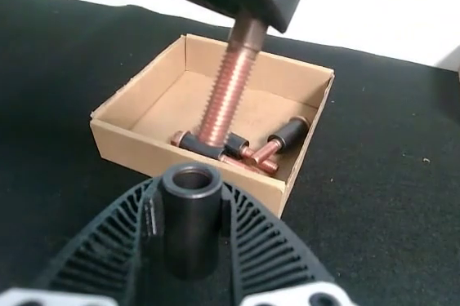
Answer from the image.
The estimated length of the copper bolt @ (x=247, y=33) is 4.4 centimetres.
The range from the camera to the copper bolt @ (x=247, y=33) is 11.5 centimetres.
